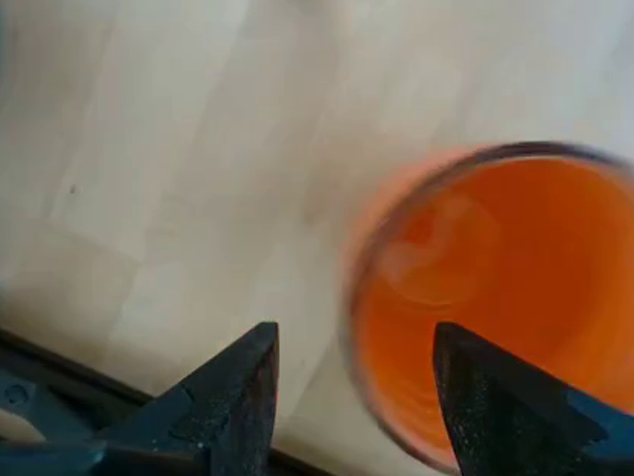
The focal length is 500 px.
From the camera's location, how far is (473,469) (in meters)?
0.084

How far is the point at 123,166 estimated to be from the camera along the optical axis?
0.218 m

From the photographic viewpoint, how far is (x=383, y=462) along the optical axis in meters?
0.253

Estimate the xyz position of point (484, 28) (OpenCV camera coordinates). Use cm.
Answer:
(7.0, -8.8, 21.1)

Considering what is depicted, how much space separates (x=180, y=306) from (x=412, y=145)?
5.09 inches

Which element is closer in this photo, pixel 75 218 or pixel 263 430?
pixel 263 430

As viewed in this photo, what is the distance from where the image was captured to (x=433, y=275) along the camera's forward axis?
23.0cm

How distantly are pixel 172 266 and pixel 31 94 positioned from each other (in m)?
0.094

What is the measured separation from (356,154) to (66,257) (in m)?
0.140

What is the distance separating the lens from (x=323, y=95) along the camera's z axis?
0.215 m

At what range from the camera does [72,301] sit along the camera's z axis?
0.230 meters

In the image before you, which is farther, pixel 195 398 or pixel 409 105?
pixel 409 105

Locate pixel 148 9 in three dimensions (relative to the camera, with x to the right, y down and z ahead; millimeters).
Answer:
(-70, -94, 205)

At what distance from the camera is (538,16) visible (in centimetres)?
21.0

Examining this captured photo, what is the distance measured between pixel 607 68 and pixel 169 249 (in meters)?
0.208

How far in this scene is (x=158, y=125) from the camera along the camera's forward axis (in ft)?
0.705
